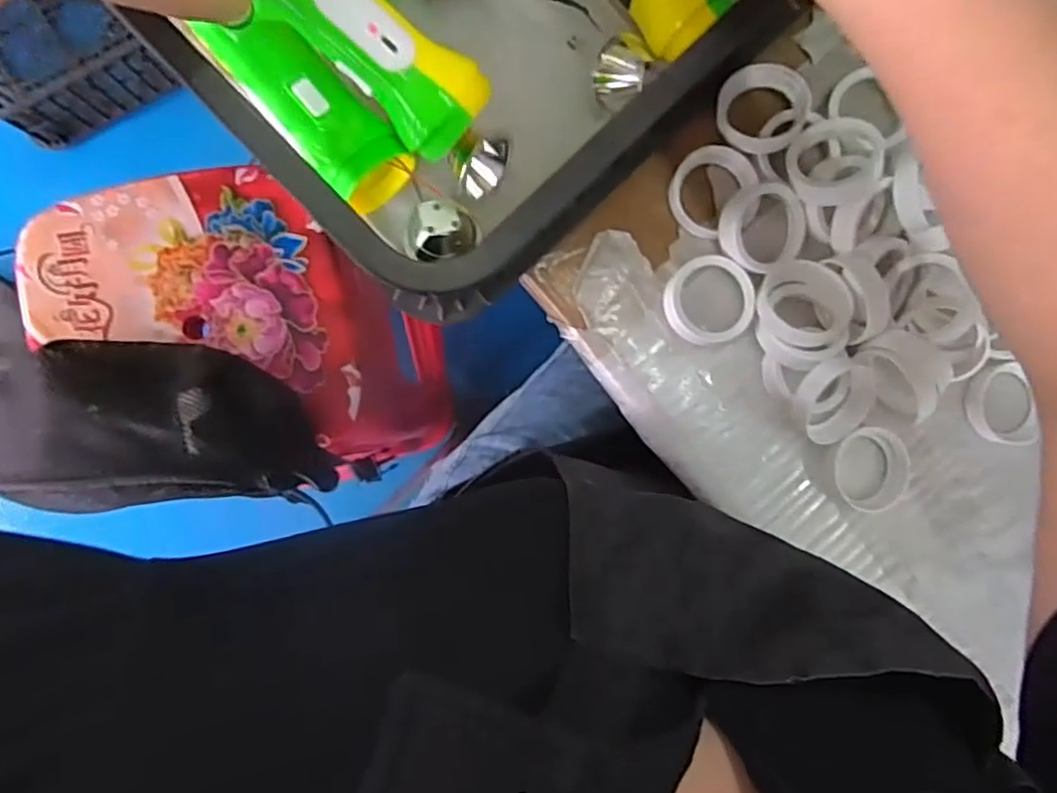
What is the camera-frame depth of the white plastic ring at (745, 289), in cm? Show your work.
Edge pixels: (662, 300), (755, 300)
Physical span parallel to the image plane ≈ 5.8 cm
Span in pixels = 755 - 662 = 93 px
Focal length ≈ 680 px
Distance from the camera = focal length × physical span / span in pixels = 680 × 5.8 / 93 = 42.4 cm
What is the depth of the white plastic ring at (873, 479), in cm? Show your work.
Edge pixels: (872, 426), (872, 512)
Physical span parallel to the image plane ≈ 5.6 cm
Span in pixels = 512 - 426 = 86 px
Distance from the camera = focal length × physical span / span in pixels = 680 × 5.6 / 86 = 44.3 cm
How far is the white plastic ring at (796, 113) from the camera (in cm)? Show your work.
Edge pixels: (716, 109), (811, 109)
Physical span parallel to the image plane ≈ 5.9 cm
Span in pixels = 811 - 716 = 95 px
Distance from the camera = focal length × physical span / span in pixels = 680 × 5.9 / 95 = 42.2 cm
